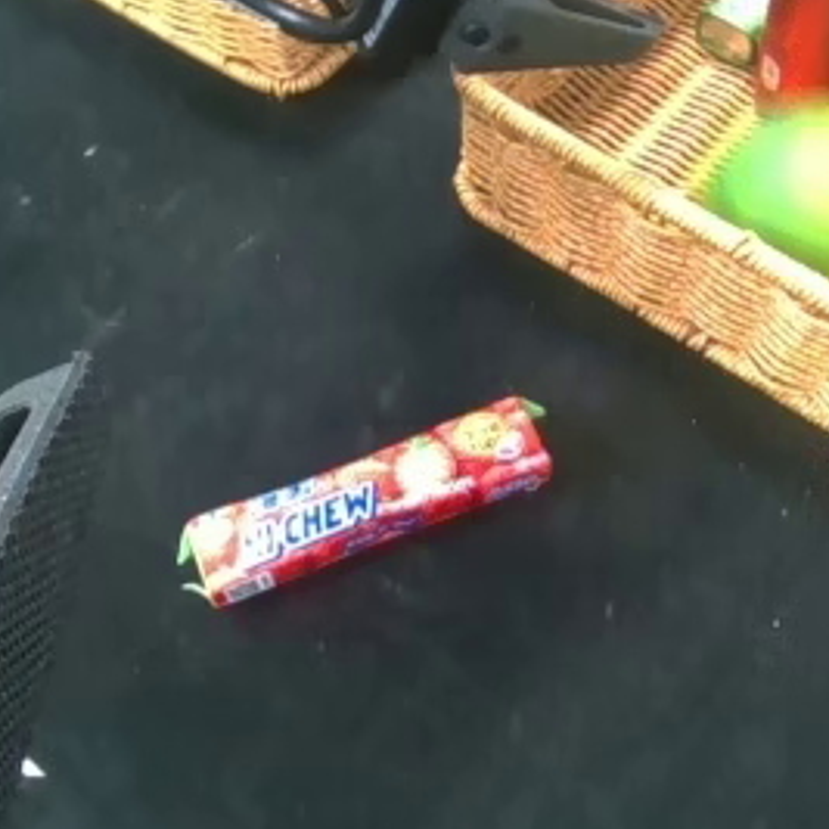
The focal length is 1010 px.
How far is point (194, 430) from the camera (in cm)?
38.5
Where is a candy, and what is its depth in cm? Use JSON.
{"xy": [262, 541], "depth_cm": 34.1}
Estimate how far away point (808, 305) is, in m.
0.33
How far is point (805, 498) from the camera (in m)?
0.36
